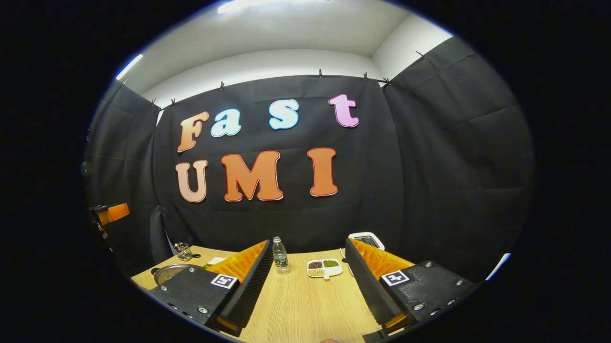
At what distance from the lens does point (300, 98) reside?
88.0 cm

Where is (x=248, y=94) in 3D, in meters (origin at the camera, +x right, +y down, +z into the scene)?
(-0.396, -0.619, 0.844)

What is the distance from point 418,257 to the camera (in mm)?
588

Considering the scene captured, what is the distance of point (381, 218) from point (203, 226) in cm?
112.8

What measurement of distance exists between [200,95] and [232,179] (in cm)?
77.4

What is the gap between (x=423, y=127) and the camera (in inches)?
26.77

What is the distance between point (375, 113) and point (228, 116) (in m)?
0.969

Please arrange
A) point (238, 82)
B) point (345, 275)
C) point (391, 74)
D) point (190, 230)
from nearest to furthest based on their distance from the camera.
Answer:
point (345, 275)
point (190, 230)
point (238, 82)
point (391, 74)

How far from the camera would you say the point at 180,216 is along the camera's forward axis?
0.739m

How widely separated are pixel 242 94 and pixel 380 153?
1005mm

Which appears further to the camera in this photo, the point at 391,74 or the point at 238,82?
the point at 391,74

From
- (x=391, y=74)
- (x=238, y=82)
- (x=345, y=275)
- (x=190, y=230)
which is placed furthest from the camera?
(x=391, y=74)

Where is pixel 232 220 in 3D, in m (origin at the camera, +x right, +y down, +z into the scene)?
(-0.441, 0.306, 0.788)

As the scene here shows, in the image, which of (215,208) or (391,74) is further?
(391,74)

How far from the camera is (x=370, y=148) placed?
0.855m

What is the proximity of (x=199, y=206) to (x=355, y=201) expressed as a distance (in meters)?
0.955

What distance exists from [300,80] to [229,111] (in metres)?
0.561

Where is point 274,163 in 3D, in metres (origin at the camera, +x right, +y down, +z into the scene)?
(-0.179, -0.071, 0.819)

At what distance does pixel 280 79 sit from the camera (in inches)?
35.22

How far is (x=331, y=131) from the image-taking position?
33.73 inches

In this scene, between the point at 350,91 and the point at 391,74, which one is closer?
the point at 350,91

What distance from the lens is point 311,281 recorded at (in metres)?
0.455

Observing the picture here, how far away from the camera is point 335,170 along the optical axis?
837mm
